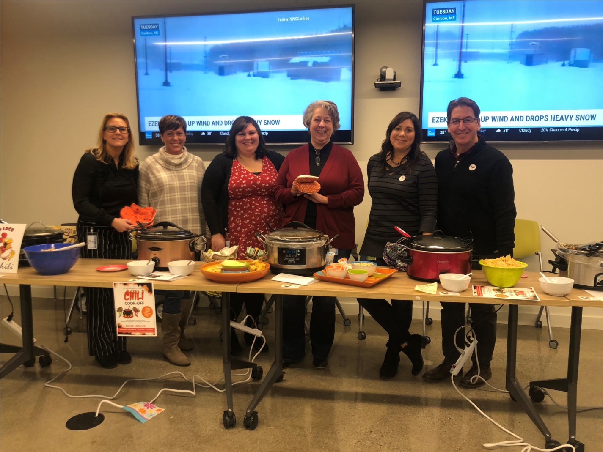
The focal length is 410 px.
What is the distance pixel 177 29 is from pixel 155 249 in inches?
98.9

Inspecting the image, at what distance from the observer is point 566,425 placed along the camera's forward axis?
206 centimetres

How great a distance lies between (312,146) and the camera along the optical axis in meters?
2.64

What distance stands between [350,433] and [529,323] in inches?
94.3

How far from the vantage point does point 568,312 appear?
3551mm

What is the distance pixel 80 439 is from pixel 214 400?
66cm

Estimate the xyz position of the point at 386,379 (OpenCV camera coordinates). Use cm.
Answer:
(53, 96, 256)

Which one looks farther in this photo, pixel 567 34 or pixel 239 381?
pixel 567 34

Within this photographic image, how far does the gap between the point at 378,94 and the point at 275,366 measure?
251cm

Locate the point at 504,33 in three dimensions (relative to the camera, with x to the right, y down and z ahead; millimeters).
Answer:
(1604, -1524, 3248)

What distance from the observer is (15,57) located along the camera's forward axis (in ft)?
13.4

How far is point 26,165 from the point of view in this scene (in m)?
4.23

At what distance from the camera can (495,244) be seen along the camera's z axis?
2.36m

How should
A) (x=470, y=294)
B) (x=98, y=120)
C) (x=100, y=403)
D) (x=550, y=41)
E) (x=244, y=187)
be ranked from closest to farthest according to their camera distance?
1. (x=470, y=294)
2. (x=100, y=403)
3. (x=244, y=187)
4. (x=550, y=41)
5. (x=98, y=120)

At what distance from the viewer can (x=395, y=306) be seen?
2596 mm

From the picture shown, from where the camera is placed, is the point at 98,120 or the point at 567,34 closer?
the point at 567,34

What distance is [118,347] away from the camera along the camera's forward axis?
2.78 m

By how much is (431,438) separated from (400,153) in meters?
1.55

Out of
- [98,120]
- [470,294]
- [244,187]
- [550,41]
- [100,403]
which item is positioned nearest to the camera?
[470,294]

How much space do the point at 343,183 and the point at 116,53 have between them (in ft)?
9.35

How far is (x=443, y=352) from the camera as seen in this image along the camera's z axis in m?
2.66

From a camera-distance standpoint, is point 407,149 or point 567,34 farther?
point 567,34

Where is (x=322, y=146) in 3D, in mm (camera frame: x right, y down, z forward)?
(132, -507, 2619)
